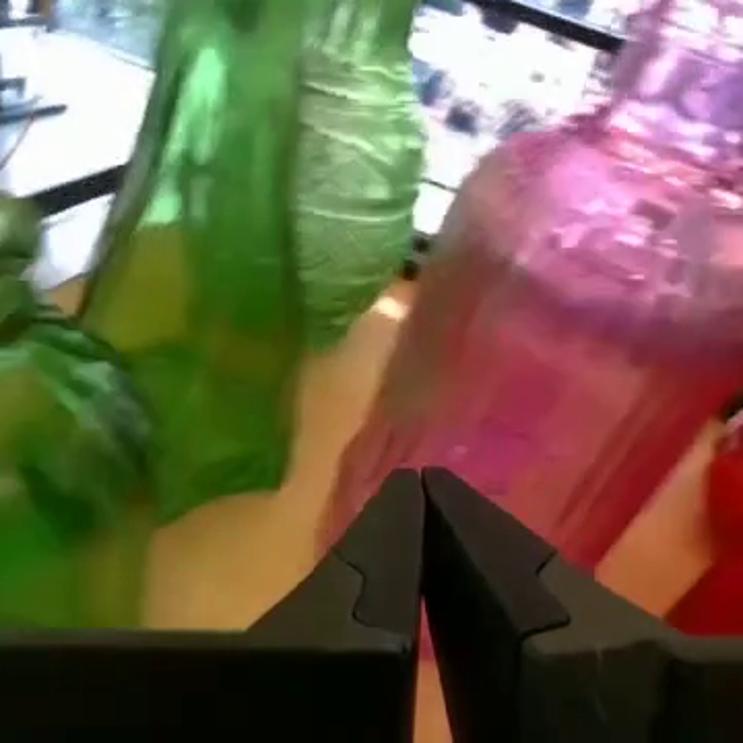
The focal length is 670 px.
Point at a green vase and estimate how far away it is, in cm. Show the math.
Position in the image: (192, 300)
Endpoints: (102, 259), (294, 259)
Apparent size = 294 - 102 = 192 px
Actual size ≈ 3.8 cm
Depth = focal length * actual size / apparent size = 670 * 3.8 / 192 = 13.3 cm
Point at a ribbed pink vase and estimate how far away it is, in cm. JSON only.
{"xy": [591, 322], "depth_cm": 10.0}
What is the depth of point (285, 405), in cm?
16.1
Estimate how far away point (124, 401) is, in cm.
10.9
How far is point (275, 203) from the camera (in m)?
0.13
